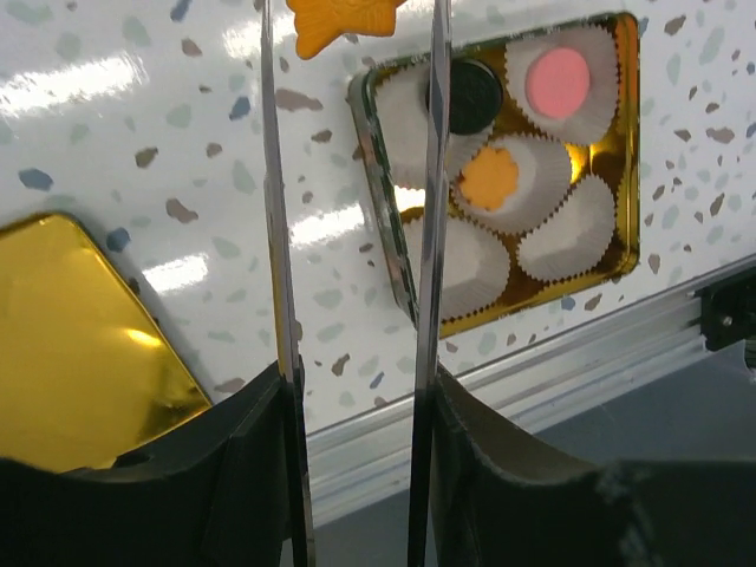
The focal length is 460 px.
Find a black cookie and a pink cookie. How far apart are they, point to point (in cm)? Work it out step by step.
Black cookie: at (473, 95), depth ≈ 27.6 cm
Pink cookie: at (555, 76), depth ≈ 30.8 cm
Offset across the image ≈ 6.8 cm
Depth offset = 30.8 - 27.6 = 3.2 cm
Distance = √(offset across the image² + depth offset²) = √(6.8² + 3.2²) = 7.5 cm
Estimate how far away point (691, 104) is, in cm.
35.9
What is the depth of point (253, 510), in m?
0.082
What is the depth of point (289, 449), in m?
0.114
